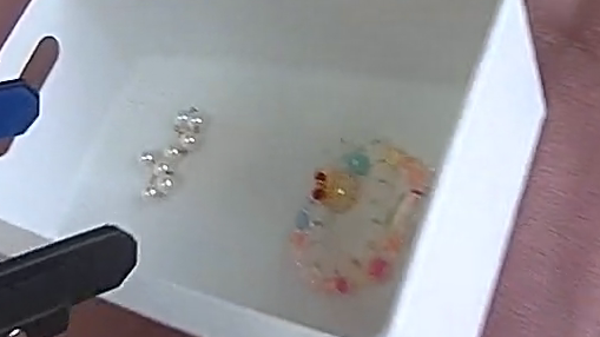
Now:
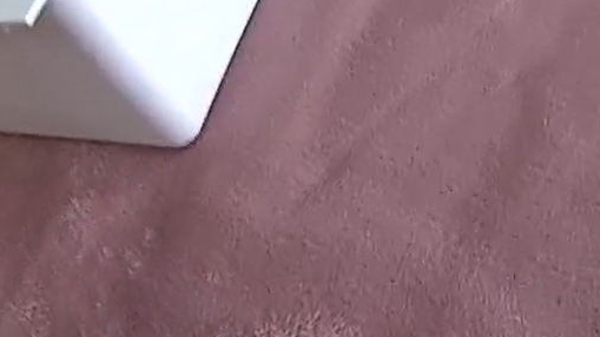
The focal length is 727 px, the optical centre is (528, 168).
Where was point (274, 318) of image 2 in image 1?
out of view
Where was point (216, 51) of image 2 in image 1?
[479, 314]
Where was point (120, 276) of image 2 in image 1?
out of view
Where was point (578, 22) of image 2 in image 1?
out of view
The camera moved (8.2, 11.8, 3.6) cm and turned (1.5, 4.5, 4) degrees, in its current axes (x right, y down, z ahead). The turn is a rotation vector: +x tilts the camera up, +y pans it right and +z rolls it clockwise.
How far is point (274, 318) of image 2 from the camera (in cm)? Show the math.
Same point in image 1: out of view, so can't triangulate
Estimated depth ≈ 21.6 cm
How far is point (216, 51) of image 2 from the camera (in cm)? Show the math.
Same point in image 1: (479, 314)
Lens distortion: too large to triangulate
Estimated depth ≈ 26.2 cm
